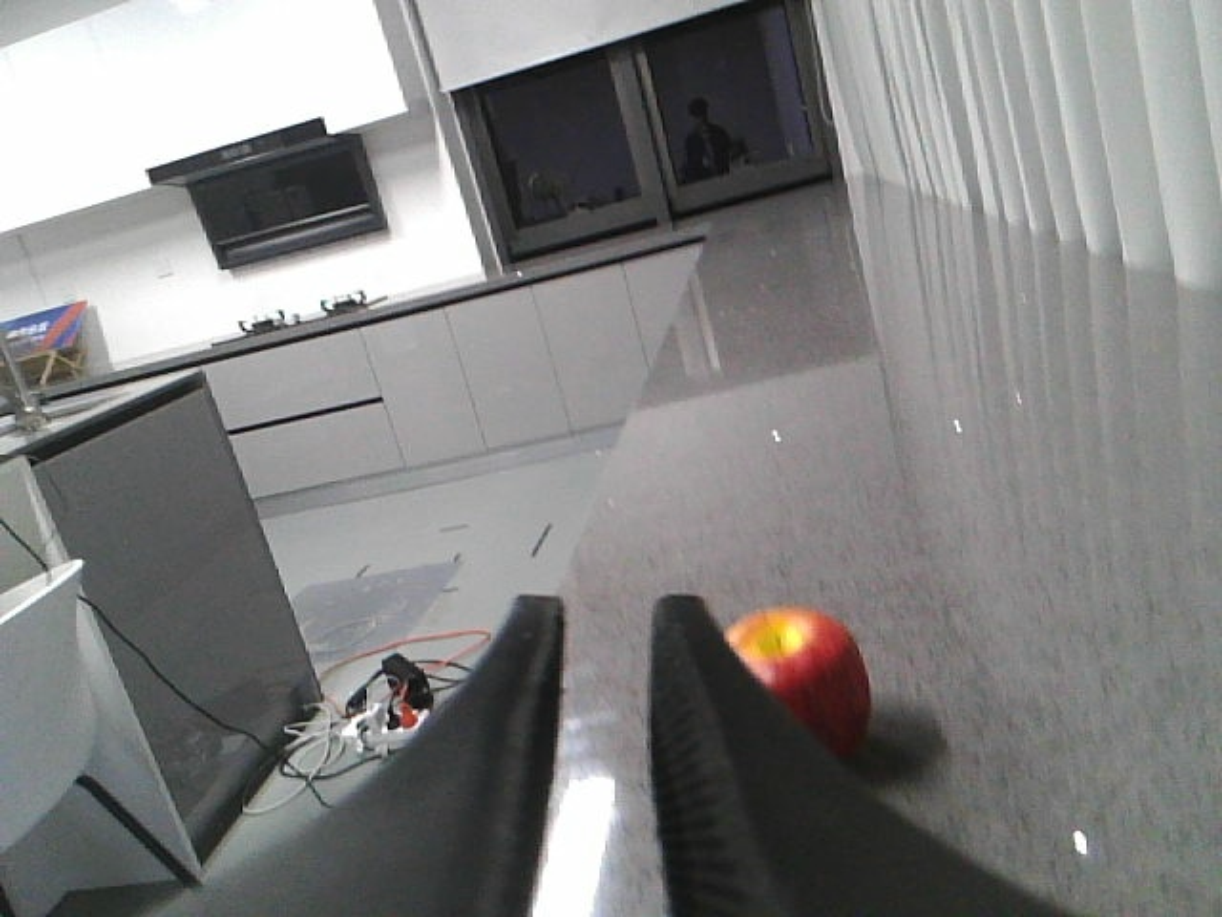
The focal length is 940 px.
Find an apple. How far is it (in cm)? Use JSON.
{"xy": [812, 681], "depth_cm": 41.7}
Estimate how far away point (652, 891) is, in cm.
39.8
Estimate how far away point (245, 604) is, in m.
2.34
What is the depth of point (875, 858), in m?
0.07
